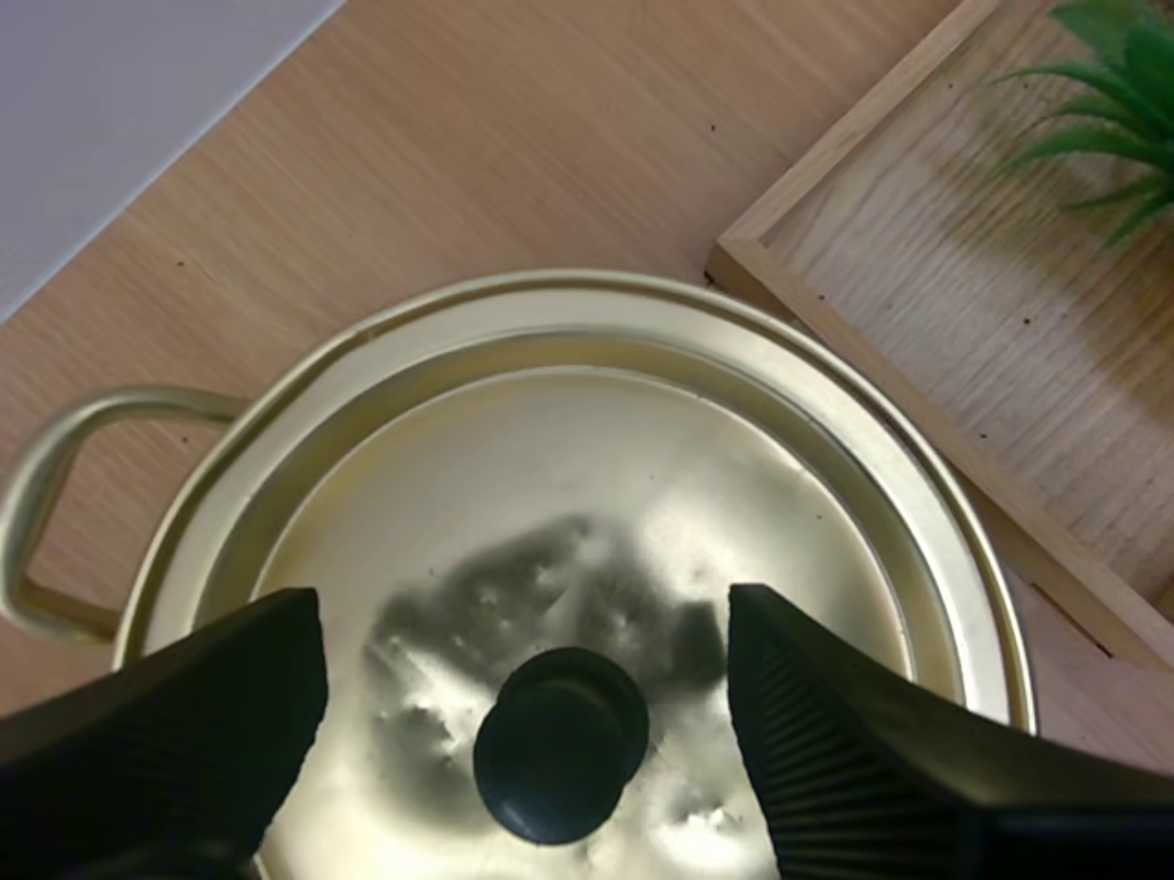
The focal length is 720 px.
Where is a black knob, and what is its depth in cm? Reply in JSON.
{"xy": [562, 745], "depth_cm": 10.4}
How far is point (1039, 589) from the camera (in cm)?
19.9
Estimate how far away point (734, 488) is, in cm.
13.8
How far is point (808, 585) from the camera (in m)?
0.134
